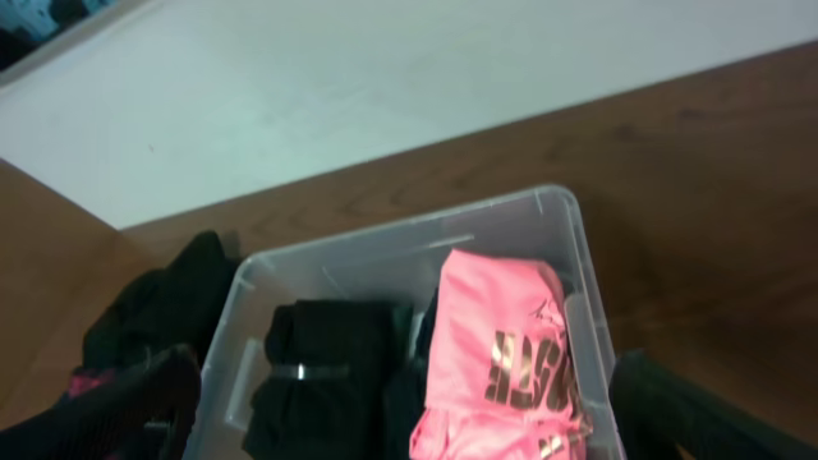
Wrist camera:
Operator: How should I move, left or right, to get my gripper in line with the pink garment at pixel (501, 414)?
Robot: right
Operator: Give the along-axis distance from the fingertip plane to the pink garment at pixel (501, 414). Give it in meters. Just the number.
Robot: 0.175
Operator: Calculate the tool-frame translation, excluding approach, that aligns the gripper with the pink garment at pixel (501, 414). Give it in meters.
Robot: 0.078 to the right and 0.210 down
